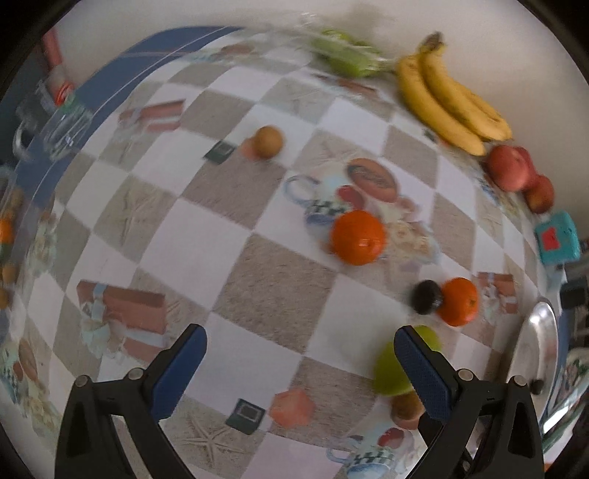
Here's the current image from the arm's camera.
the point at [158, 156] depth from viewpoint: 0.16 metres.
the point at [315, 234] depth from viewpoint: 0.16 metres.
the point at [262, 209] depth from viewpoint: 0.16 metres.
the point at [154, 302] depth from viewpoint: 0.13 metres.
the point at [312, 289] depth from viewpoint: 0.15 metres.
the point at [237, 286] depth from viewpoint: 0.14 metres.
